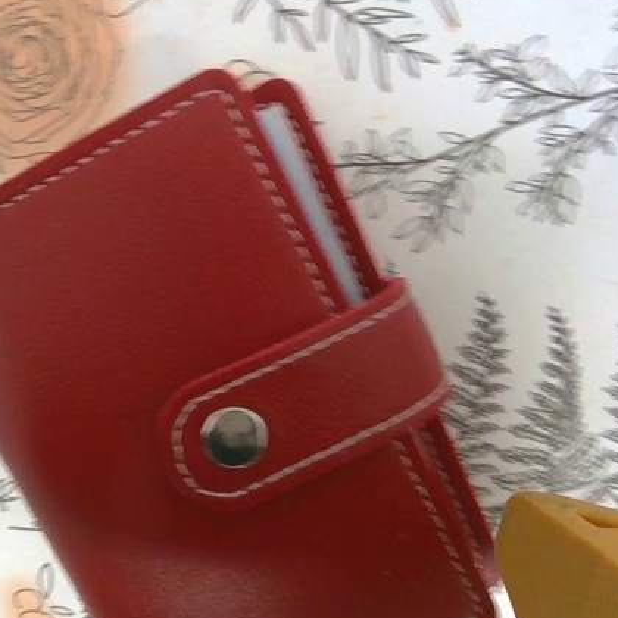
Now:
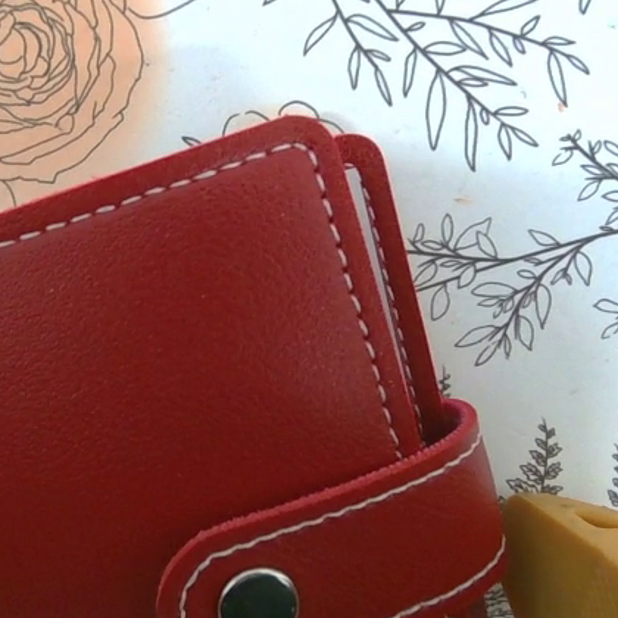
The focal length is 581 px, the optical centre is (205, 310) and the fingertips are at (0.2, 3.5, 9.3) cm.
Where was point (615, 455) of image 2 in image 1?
[548, 315]
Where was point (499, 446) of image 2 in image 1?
[444, 318]
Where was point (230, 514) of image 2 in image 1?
[204, 371]
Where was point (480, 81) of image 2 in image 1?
[381, 19]
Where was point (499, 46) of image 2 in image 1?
out of view
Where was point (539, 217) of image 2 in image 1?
[447, 120]
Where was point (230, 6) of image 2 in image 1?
out of view
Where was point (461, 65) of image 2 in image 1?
[364, 8]
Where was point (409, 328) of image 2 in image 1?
[347, 224]
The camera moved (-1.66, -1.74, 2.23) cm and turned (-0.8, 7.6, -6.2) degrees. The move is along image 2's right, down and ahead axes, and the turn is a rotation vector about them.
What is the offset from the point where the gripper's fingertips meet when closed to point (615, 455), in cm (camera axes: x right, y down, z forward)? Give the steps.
Same point in image 1: (548, 315)
Lens distortion: small
Without the rotation = (548, 315) rotated by (0.8, -7.6, 6.2) degrees = (449, 337)
Parallax in x = 449 - 615 = -166 px
Pixels from centre = 449 - 205 = 244 px
Depth = (focal length * move right - pixels from centre * move ahead) / parallax = (581 * (-1.66) - 244 * 2.23) / (-166) = (-964.46 - 544.12) / (-166) = -1508.58 / (-166) = 9.1 cm
Right of the camera = (x - centre x) * depth / focal length = (615 - 205) * 9.1 / 581 = 6.4 cm
Down from the camera = (y - centre y) * depth / focal length = (455 - 310) * 9.1 / 581 = 2.3 cm
From the fingertips = (right, down, depth) - fingertips = (6.4, 2.3, 9.1) - (0.2, 3.5, 9.3) = (6.2, -1.2, -0.2) cm
Between the fingers? no
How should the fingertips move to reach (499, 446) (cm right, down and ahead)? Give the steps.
Same point in image 1: (444, 318)
Lens distortion: small
Without the rotation = (444, 318) rotated by (0.8, -7.6, 6.2) degrees = (356, 330)
Parallax in x = 356 - 499 = -143 px
Pixels from centre = 356 - 205 = 151 px
Depth = (focal length * move right - pixels from centre * move ahead) / parallax = (581 * (-1.66) - 151 * 2.23) / (-143) = (-964.46 - 336.73) / (-143) = -1301.19 / (-143) = 9.1 cm
Right of the camera = (x - centre x) * depth / focal length = (499 - 205) * 9.1 / 581 = 4.6 cm
Down from the camera = (y - centre y) * depth / focal length = (446 - 310) * 9.1 / 581 = 2.1 cm
From the fingertips = (right, down, depth) - fingertips = (4.6, 2.1, 9.1) - (0.2, 3.5, 9.3) = (4.4, -1.4, -0.2) cm
Between the fingers? maybe
